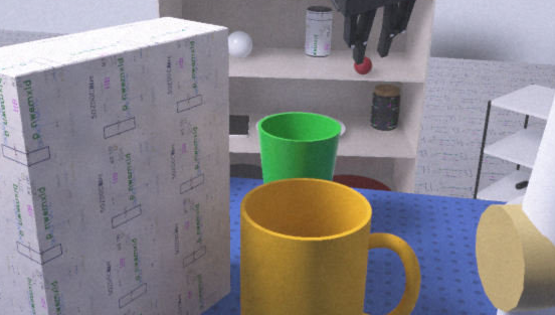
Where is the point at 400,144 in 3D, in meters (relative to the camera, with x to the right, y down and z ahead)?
(0.311, -0.033, 1.535)

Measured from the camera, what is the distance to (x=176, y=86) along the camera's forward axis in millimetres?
392

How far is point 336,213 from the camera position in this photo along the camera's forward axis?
446mm

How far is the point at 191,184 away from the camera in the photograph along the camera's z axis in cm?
43.0

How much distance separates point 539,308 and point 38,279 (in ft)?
0.906

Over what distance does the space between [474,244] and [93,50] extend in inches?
15.77

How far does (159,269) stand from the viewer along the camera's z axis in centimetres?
42.4

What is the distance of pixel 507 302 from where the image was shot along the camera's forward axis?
0.331 m

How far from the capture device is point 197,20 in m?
1.631

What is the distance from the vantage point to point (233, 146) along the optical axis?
1.500 metres

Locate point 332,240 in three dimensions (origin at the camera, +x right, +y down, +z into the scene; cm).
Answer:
(3.3, 5.0, 37.0)

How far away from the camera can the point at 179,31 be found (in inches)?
15.84
